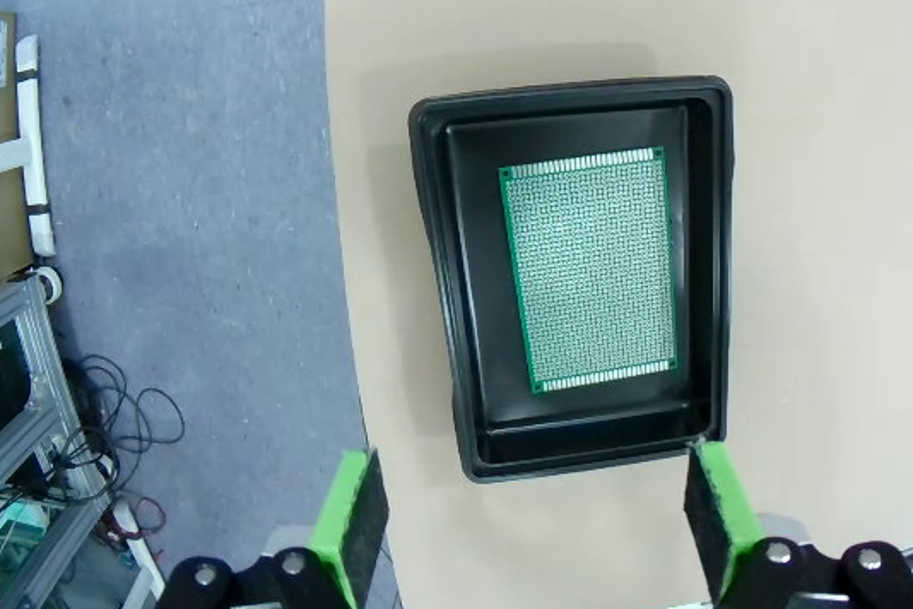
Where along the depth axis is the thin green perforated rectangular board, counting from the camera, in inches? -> About 11.5 in.
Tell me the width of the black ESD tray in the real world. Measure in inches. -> About 5.1 in.
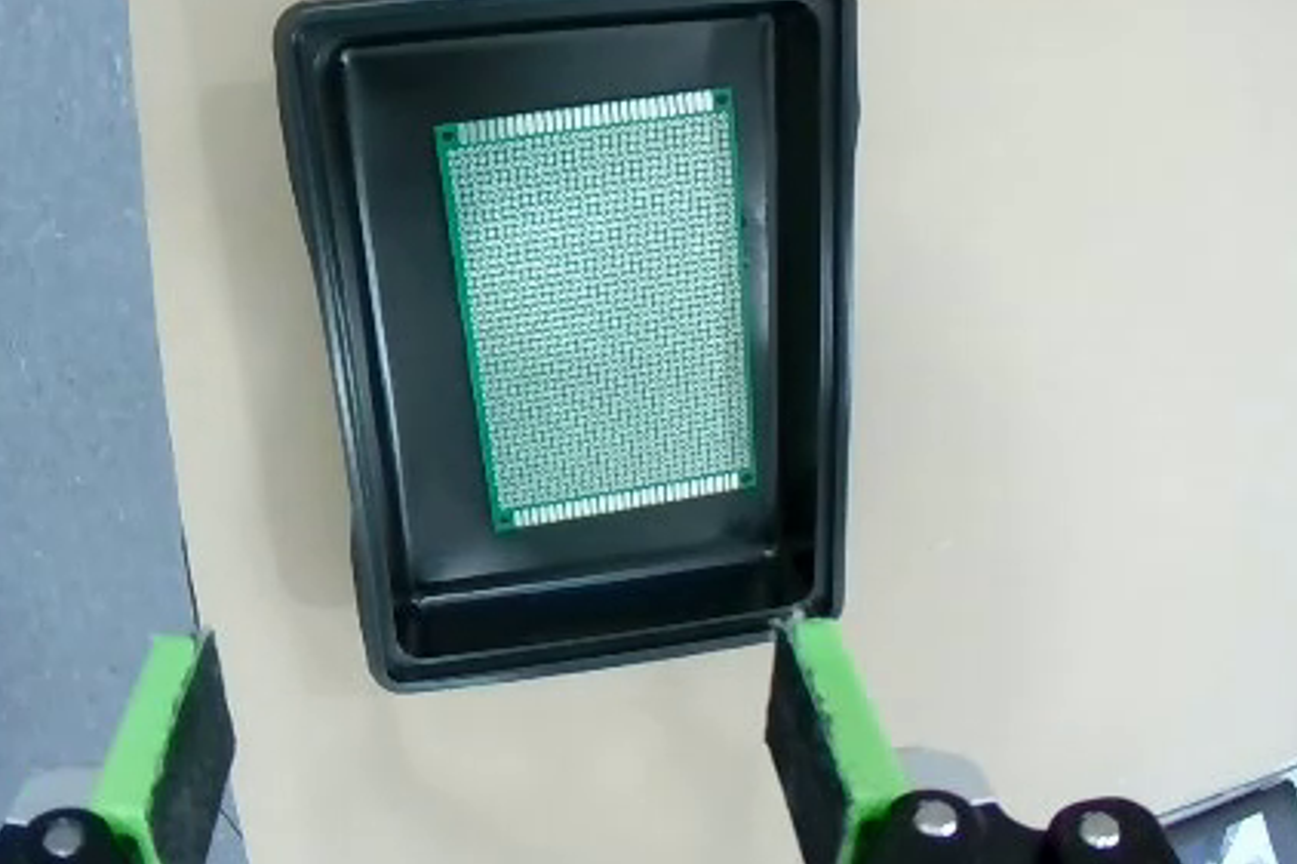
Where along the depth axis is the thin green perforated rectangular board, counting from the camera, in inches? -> About 11.5 in.
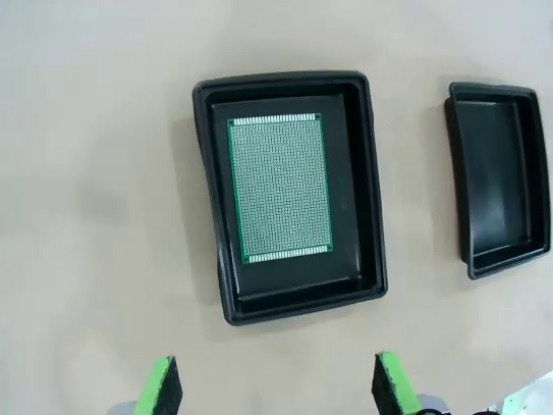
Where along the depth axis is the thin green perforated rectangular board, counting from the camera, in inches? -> About 11.7 in.
